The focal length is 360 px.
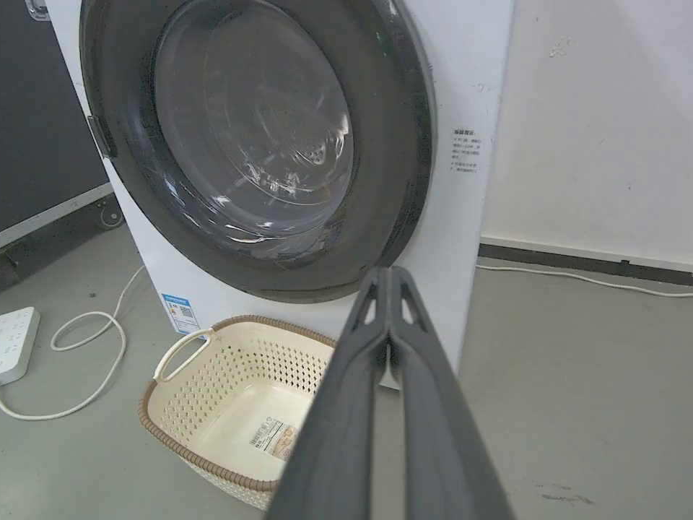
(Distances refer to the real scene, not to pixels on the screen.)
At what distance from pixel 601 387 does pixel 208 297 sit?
78.4 centimetres

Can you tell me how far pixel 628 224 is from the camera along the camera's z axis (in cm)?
82.1

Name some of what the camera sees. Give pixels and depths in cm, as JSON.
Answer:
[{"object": "door", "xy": [252, 145], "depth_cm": 53.2}]

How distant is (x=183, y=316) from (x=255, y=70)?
531mm

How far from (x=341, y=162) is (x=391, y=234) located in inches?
5.30

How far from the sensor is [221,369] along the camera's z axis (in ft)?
2.203

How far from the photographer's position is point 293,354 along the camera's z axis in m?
0.658

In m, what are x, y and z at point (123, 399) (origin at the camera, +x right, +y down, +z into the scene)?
(-0.437, 0.273, 0.722)

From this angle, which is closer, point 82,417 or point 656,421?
point 656,421

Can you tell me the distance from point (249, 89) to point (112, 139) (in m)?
0.220

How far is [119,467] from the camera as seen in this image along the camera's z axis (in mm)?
604

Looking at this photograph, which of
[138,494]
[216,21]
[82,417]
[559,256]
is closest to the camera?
[216,21]

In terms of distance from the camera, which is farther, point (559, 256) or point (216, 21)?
point (559, 256)

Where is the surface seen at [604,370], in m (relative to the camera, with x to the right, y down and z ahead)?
(0.528, 0.228, 0.669)

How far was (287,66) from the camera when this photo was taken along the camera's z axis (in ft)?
1.438

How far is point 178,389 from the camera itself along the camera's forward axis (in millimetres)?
597

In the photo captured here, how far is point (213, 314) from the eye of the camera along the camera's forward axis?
0.732 metres

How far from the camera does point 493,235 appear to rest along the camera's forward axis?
98.4 cm
